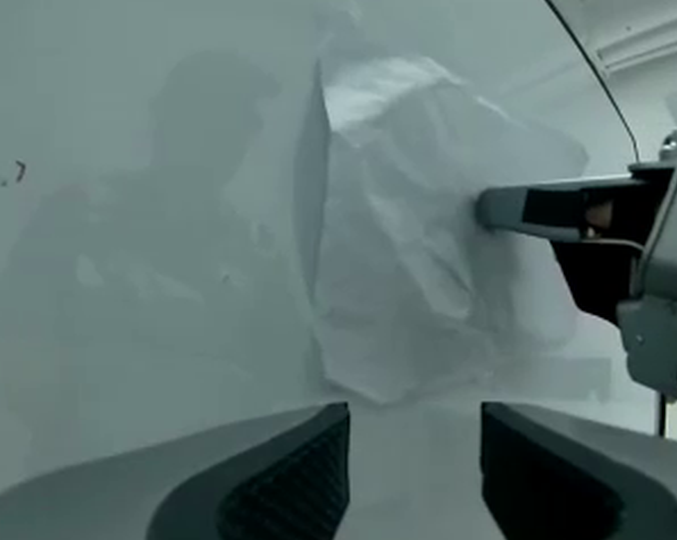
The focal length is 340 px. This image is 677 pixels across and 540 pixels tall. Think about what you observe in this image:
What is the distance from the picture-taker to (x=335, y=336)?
14.5cm

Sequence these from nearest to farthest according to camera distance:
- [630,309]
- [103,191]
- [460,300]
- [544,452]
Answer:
[544,452], [103,191], [630,309], [460,300]

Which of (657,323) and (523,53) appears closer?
(657,323)

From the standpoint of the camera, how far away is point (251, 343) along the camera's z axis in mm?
126

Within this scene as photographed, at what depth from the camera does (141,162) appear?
0.111 meters

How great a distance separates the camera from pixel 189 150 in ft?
0.394

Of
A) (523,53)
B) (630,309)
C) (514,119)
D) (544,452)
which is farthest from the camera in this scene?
(523,53)

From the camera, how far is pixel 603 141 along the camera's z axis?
462mm

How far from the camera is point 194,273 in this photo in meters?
0.118

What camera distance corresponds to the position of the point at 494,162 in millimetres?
229

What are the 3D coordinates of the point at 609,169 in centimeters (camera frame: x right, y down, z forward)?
(46.7, -17.4, 46.0)

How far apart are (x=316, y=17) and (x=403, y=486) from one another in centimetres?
24.4

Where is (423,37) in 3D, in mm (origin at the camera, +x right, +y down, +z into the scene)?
(53, -162, 201)

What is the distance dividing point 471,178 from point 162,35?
188 millimetres

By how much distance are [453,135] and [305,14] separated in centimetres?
11.6

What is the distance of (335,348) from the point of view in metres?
0.144

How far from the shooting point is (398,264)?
168mm

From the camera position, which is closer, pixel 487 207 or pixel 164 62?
pixel 164 62

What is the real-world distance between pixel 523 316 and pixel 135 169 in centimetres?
24.9

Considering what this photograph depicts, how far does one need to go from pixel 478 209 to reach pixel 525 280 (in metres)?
0.077

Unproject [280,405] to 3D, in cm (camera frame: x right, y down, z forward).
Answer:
(-2.3, 5.1, 12.9)

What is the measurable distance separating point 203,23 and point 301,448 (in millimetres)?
157
